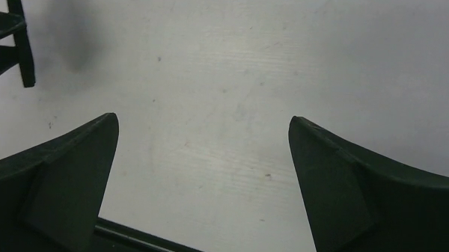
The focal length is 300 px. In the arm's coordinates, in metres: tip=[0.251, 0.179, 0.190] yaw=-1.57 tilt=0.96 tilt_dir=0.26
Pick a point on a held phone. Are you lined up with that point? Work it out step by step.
Held phone: at (25, 56)
Going straight down, the gripper lands at: (263, 109)
Error right in the picture ≈ -0.236 m
Error up in the picture ≈ 0.054 m
Picture right, in the arm's axes = (cos(yaw), sin(yaw)) = (cos(-1.57), sin(-1.57)) = (0.001, -1.000)
Picture up, in the arm's axes = (-sin(yaw), cos(yaw)) = (1.000, 0.001)
Move = error right · picture right + error up · picture up = -0.236 · (0.001, -1.000) + 0.054 · (1.000, 0.001) = (0.054, 0.236) m
Goal = tip + move = (0.251, 0.179) + (0.054, 0.236) = (0.305, 0.415) m
Length of the move = √(0.054² + 0.236²) = 0.242 m
Lined up (within 0.02 m)? 0.242 ≥ 0.02, so no
